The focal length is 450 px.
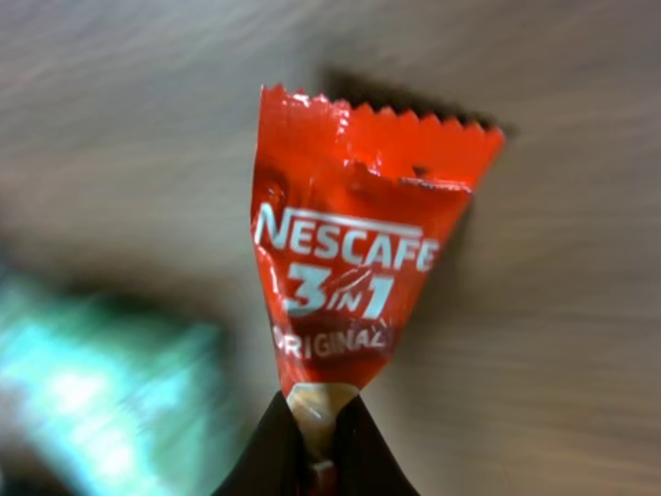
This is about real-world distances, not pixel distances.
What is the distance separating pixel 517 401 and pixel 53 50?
117 millimetres

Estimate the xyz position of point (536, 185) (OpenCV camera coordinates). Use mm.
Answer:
(31, -9, 67)

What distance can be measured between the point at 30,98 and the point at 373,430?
0.303 feet

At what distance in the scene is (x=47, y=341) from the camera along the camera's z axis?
0.114 meters

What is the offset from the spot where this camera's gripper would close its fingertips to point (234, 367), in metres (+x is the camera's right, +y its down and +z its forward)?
(-0.025, 0.000, 0.033)

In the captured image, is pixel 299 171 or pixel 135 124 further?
pixel 135 124

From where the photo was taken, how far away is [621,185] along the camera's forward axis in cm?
6.3

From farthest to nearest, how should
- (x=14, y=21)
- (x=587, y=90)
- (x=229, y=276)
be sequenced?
1. (x=229, y=276)
2. (x=14, y=21)
3. (x=587, y=90)

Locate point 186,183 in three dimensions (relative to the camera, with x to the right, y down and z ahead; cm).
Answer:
(-2.9, -1.3, 9.0)

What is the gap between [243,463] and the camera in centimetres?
6.2

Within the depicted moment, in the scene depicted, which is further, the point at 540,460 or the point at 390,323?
the point at 540,460

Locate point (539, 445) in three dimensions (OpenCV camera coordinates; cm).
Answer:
(5.0, 4.7, 10.7)

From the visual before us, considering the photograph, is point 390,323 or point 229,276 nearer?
point 390,323

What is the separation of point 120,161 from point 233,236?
28 mm

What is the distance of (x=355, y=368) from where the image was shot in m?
0.072

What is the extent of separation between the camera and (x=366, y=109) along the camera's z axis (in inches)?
2.28

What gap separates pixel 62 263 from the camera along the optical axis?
126 mm

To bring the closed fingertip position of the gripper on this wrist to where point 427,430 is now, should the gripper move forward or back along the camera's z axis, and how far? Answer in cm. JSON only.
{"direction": "forward", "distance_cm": 2.4}

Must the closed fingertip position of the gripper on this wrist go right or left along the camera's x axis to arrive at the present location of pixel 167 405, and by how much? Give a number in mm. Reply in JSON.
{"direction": "left", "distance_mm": 40}

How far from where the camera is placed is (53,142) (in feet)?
0.312

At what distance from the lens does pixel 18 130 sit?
9.6 cm

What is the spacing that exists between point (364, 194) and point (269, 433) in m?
0.041

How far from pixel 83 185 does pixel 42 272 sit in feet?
0.161

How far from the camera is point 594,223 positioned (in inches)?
2.67

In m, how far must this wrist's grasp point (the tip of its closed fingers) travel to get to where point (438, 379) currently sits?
0.029

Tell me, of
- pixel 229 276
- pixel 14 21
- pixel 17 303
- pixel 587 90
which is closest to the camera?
pixel 587 90

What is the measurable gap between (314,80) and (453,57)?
0.067 ft
